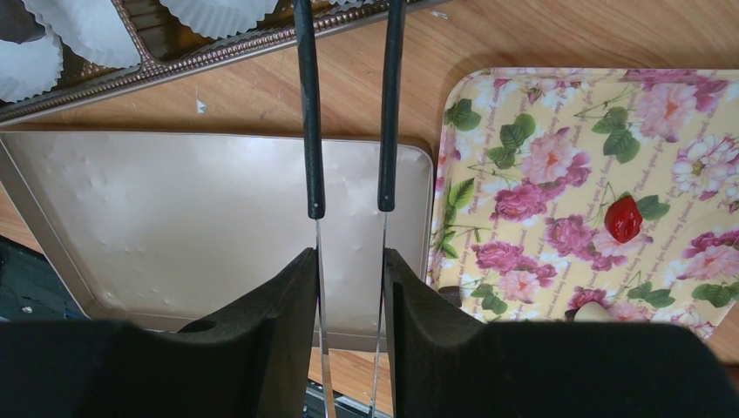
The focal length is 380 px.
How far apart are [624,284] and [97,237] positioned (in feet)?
1.413

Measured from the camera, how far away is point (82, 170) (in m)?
0.286

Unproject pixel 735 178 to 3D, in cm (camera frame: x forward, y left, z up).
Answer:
(22.6, -22.5, 1.8)

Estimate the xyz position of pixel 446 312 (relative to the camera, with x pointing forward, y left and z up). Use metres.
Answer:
(0.083, -0.018, -0.023)

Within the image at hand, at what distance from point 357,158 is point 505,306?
0.566 ft

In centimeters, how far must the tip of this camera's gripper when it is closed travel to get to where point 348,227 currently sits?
13.7

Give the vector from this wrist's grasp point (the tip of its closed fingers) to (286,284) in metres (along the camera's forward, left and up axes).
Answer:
(-0.047, 0.016, -0.002)

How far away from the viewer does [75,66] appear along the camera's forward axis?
0.230 m

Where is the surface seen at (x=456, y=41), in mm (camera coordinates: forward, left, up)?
(208, -50, 92)

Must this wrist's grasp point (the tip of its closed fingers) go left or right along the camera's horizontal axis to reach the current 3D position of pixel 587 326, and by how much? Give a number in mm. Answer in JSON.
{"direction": "right", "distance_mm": 26}

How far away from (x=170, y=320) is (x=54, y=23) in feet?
0.888

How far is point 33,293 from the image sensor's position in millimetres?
373

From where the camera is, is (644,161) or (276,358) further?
(644,161)

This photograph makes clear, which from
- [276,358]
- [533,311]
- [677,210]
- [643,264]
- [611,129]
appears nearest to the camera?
[276,358]

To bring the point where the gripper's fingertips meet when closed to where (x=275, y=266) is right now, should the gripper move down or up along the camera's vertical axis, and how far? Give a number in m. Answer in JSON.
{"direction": "down", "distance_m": 0.031}

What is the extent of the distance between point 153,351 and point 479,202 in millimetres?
240

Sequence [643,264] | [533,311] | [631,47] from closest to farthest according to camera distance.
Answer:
[631,47], [643,264], [533,311]

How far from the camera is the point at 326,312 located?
0.340m

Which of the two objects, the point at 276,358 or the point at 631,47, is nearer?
the point at 276,358

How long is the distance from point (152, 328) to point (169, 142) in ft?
0.685

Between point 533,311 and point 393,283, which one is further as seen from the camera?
point 533,311

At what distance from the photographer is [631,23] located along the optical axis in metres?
0.193

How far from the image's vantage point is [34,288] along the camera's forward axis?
370mm

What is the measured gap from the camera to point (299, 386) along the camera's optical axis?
0.102 meters

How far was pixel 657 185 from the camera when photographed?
234mm

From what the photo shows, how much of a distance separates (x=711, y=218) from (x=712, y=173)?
0.114 feet

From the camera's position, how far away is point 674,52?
0.649 feet
